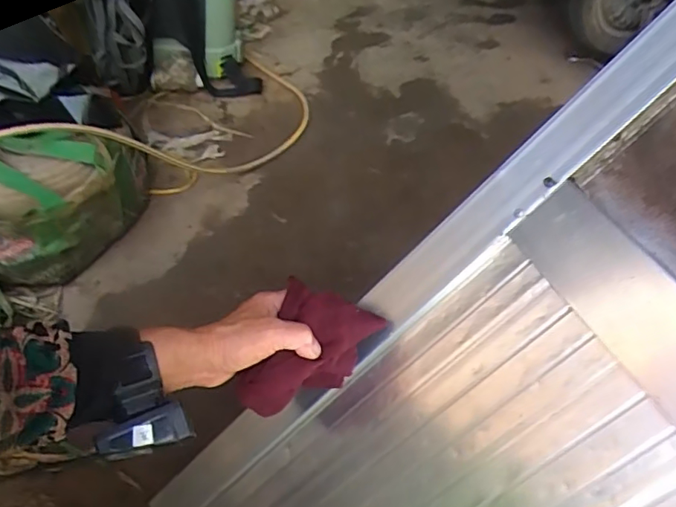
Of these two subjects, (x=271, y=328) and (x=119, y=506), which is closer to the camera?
(x=271, y=328)

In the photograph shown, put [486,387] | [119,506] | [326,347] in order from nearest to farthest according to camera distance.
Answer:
[486,387] < [326,347] < [119,506]

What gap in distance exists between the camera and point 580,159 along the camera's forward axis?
1.413ft

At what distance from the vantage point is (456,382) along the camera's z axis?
44.3 centimetres

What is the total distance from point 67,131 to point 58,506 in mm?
513

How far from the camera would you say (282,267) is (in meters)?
0.902

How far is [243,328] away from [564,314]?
0.254m

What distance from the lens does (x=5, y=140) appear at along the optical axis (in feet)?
2.669

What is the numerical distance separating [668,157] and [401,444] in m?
0.311

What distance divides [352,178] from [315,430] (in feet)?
2.094

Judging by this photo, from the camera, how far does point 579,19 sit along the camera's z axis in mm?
1417

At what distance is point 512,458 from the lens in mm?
390

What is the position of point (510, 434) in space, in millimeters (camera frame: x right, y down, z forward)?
(129, 135, 398)

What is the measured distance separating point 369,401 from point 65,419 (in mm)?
246

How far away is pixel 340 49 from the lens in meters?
1.418

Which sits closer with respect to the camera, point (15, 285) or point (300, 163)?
point (15, 285)

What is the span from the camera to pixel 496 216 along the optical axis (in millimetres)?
465

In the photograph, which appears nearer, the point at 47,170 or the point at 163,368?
the point at 163,368

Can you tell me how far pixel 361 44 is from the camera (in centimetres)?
147.1

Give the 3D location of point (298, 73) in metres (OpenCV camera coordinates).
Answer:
(-0.097, -0.448, 1.332)

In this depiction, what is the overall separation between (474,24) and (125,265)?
1.396 metres

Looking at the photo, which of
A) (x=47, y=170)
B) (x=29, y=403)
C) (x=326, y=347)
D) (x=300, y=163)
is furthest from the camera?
(x=300, y=163)

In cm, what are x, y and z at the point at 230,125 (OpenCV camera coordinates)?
(-22.5, -26.9, 112.3)
